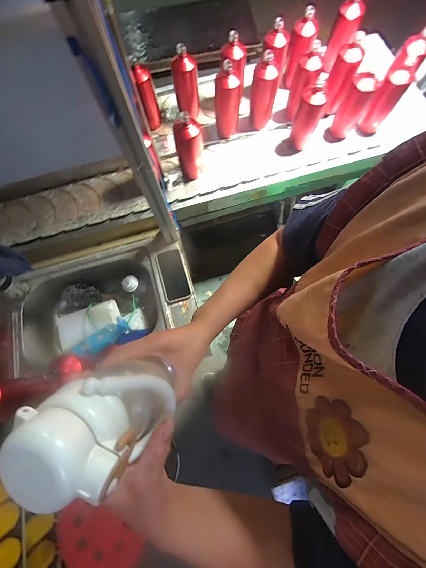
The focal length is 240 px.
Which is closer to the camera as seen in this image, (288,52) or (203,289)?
(288,52)

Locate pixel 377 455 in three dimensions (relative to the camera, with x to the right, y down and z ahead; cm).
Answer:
(11.7, 12.2, 16.9)

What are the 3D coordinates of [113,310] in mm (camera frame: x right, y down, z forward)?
(-351, 94, 835)

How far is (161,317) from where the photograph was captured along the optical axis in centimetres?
71.5

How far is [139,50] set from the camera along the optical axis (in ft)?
6.28

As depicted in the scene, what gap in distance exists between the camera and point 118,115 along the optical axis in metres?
0.35

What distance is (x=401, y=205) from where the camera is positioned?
0.20 metres

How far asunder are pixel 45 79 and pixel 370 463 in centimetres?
91.6

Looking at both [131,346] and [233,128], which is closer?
[131,346]

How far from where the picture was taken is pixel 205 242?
1383 mm

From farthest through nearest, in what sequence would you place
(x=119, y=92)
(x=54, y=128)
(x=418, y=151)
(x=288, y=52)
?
(x=288, y=52) → (x=54, y=128) → (x=119, y=92) → (x=418, y=151)

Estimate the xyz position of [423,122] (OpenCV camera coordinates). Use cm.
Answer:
(88.2, -67.5, 99.0)

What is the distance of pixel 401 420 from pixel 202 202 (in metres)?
0.73

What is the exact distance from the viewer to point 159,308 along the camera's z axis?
2.363ft

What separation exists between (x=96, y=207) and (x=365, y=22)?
3.610ft

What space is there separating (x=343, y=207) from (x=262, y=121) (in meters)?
0.85

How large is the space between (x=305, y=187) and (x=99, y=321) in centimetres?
88.4

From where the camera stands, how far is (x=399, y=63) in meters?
0.69

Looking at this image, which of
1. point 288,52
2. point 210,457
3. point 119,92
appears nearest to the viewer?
point 119,92

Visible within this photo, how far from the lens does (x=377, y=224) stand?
0.689 ft

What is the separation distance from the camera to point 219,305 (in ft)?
1.21

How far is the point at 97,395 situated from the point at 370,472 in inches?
8.11

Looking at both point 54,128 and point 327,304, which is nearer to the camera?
point 327,304
